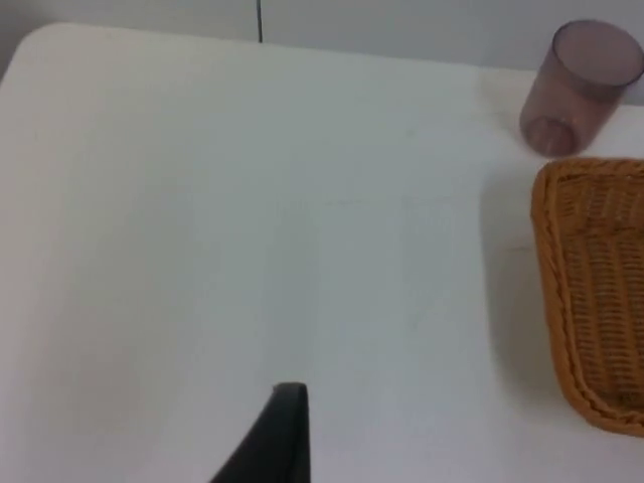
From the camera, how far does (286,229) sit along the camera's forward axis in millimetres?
479

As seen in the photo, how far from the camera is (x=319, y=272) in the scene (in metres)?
0.461

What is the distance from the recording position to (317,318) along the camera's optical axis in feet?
1.452

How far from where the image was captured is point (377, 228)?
0.484 meters

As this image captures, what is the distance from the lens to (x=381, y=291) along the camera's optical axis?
45.7 cm

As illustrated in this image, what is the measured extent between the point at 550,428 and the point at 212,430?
0.222 m

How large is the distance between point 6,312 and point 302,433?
40.2 centimetres

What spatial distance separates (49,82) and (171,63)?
0.344 ft

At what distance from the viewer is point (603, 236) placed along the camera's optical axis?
0.483 metres

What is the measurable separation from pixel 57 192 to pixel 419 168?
28.9 centimetres

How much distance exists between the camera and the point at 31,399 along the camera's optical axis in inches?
15.86

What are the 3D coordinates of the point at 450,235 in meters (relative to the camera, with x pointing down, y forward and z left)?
(-0.013, 0.484, -0.098)

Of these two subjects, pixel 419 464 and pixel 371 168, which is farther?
pixel 371 168

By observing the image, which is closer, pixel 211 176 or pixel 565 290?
pixel 565 290

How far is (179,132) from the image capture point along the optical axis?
1.712 ft

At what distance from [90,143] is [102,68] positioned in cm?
8.5

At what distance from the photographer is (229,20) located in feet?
1.844

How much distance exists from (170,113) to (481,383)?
336mm

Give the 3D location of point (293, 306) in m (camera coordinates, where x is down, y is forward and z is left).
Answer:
(0.039, 0.447, 0.024)

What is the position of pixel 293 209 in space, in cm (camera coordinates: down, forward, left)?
(-3.4, 48.9, 2.6)

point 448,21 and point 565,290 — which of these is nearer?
point 565,290
